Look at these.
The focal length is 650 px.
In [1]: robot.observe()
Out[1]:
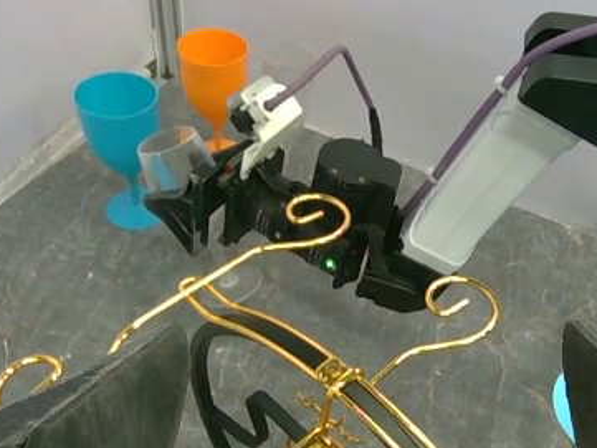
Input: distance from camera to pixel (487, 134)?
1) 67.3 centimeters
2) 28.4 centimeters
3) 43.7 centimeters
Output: 3)
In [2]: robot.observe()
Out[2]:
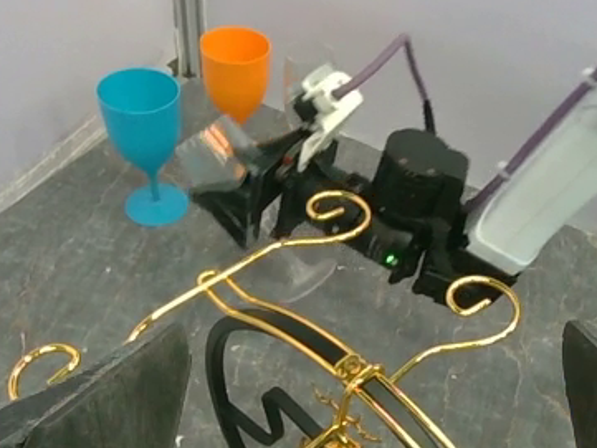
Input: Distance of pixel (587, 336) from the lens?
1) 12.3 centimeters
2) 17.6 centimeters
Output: 1)
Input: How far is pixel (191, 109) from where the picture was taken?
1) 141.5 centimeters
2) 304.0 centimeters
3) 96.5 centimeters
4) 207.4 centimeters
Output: 3)
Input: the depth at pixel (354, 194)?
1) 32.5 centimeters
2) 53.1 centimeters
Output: 2)
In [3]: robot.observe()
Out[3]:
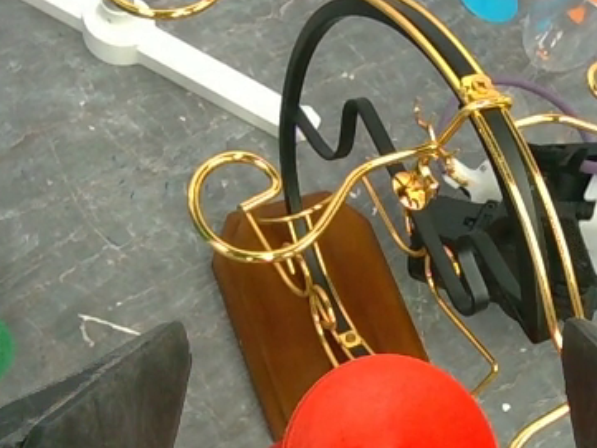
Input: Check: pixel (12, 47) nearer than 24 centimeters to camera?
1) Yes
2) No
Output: 2)
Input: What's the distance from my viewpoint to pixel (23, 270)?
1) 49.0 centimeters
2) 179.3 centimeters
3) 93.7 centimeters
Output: 1)
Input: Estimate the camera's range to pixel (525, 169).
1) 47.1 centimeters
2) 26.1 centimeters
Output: 2)
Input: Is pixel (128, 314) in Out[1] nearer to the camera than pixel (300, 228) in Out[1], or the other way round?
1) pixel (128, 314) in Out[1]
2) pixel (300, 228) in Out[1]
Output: 2)
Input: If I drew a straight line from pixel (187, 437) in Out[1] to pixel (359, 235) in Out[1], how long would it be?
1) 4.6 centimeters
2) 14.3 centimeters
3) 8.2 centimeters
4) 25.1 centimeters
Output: 4)
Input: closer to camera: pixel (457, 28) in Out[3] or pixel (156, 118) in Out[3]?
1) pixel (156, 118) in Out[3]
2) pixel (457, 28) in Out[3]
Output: 1)
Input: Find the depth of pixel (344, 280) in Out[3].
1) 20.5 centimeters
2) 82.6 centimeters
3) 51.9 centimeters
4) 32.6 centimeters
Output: 3)
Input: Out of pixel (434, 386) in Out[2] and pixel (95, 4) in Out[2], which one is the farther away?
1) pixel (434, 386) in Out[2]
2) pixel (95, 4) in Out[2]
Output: 2)
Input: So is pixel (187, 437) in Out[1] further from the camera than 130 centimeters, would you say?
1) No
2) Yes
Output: 1)
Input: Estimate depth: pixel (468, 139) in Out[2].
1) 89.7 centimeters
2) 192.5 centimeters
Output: 1)
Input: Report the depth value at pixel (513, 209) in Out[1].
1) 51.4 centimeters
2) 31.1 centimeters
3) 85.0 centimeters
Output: 3)
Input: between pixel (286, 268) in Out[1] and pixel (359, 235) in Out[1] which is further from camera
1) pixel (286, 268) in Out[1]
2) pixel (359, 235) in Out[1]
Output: 1)
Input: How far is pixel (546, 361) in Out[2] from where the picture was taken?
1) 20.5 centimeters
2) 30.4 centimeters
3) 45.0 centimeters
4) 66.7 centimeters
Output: 4)
